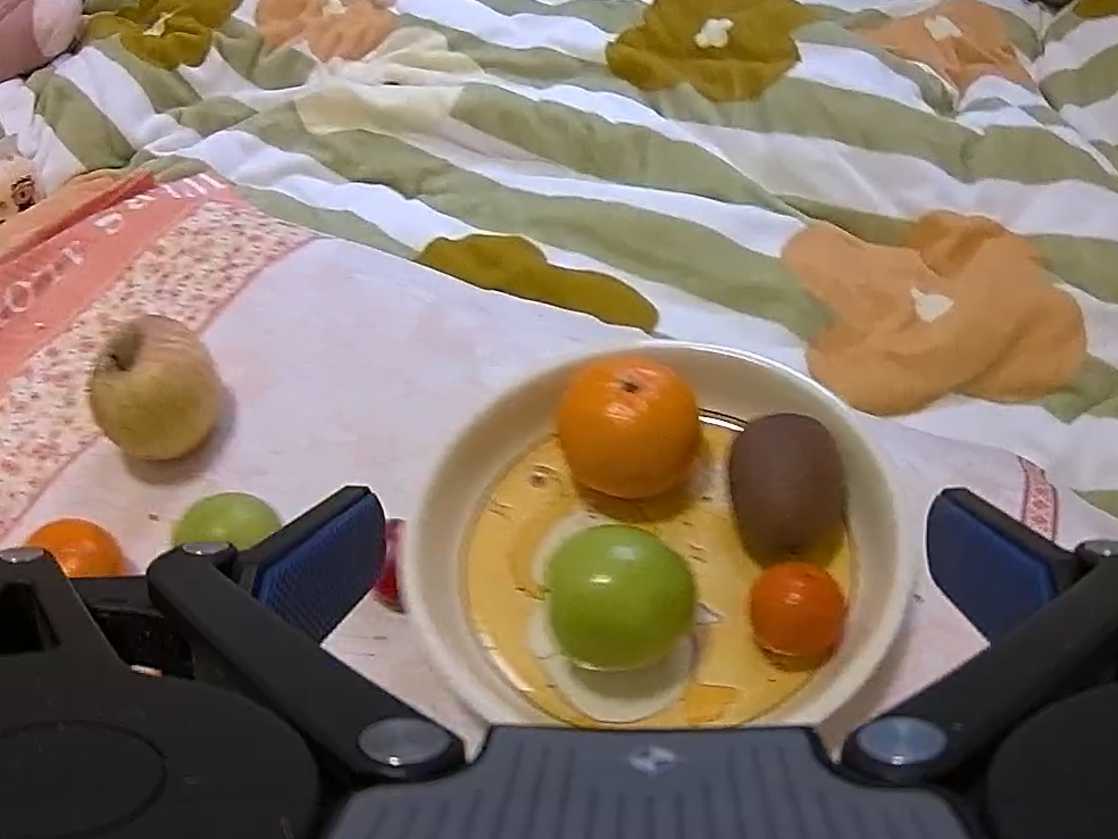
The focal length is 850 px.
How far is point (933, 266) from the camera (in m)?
0.746
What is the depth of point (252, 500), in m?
0.323
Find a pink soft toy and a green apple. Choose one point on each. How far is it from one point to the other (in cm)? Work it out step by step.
Pink soft toy: at (1, 28), depth ≈ 90.6 cm
Green apple: at (620, 592), depth ≈ 27.7 cm
Offset across the image ≈ 103.8 cm
Depth offset = 90.6 - 27.7 = 62.9 cm
Total distance = √(offset across the image² + depth offset²) = √(103.8² + 62.9²) = 121.4 cm
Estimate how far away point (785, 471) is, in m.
0.331
